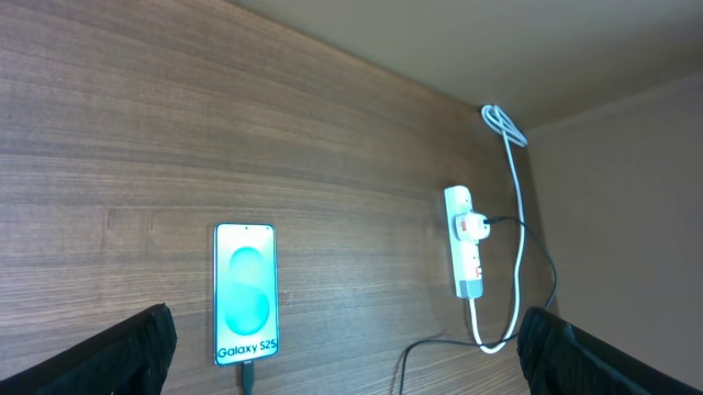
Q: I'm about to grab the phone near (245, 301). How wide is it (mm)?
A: 67
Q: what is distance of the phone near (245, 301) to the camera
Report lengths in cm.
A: 38.2
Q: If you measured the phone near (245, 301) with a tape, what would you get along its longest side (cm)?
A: 14.3
